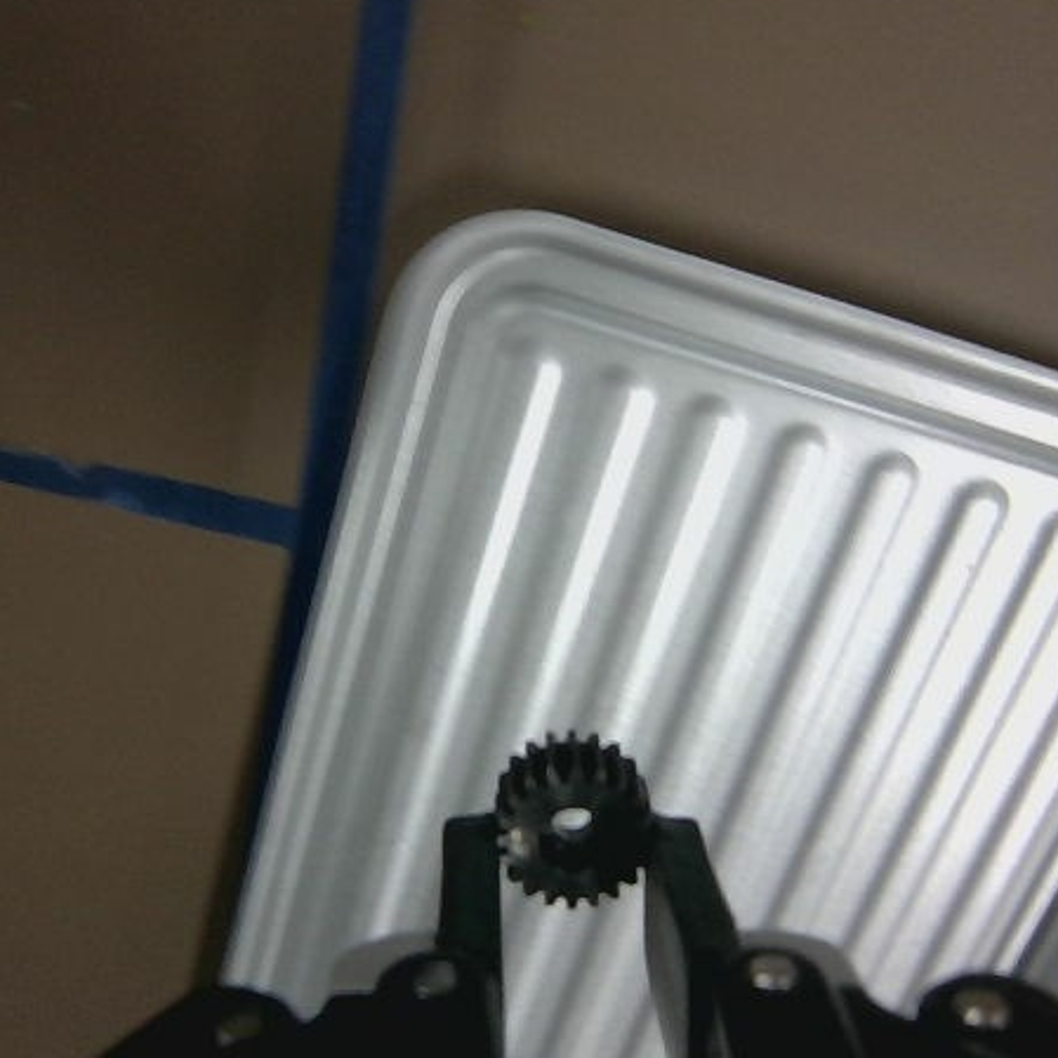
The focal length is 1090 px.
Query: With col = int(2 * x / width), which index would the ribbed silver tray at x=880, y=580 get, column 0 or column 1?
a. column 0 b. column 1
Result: b. column 1
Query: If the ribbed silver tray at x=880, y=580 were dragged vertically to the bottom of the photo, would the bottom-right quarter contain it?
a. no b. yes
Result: b. yes
